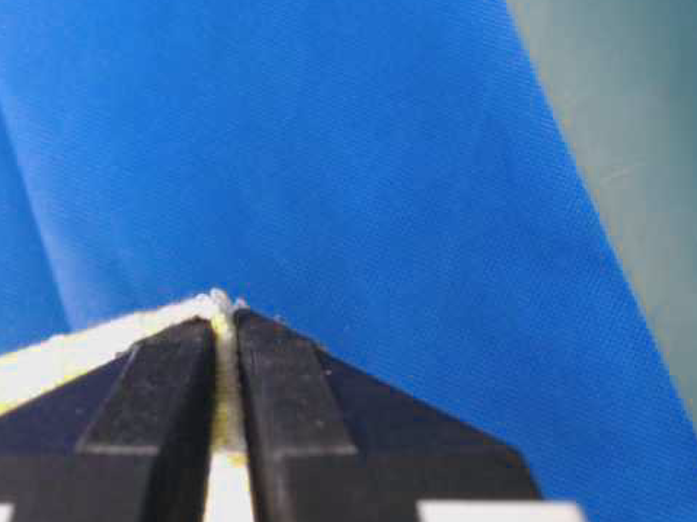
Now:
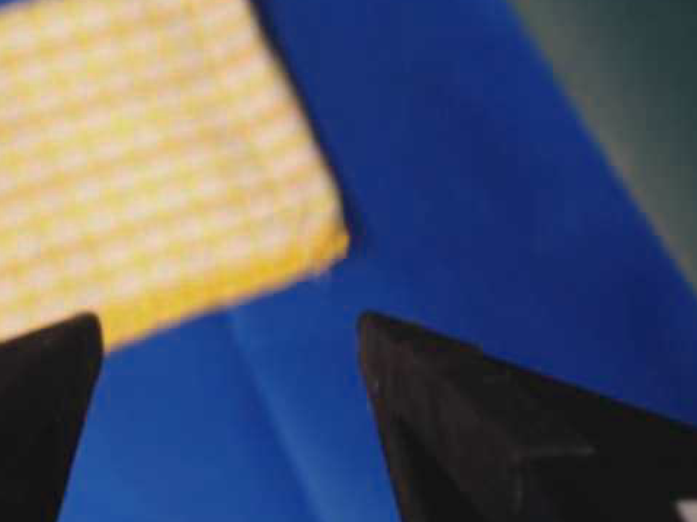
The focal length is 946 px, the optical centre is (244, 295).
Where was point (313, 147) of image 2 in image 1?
hidden
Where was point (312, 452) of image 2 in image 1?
out of view
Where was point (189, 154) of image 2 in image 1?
hidden
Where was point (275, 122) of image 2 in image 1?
hidden
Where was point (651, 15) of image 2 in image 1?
out of view
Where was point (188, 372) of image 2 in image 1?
out of view
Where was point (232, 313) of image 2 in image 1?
out of view
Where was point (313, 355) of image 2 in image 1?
out of view
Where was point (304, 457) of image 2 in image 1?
out of view
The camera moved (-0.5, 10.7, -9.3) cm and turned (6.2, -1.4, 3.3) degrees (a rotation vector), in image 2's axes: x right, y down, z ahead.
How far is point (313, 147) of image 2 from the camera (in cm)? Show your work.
Match in image 1: hidden, so can't triangulate
Estimated depth ~ 33.2 cm
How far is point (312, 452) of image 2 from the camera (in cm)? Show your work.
Match in image 1: out of view, so can't triangulate
Estimated depth ~ 30.4 cm
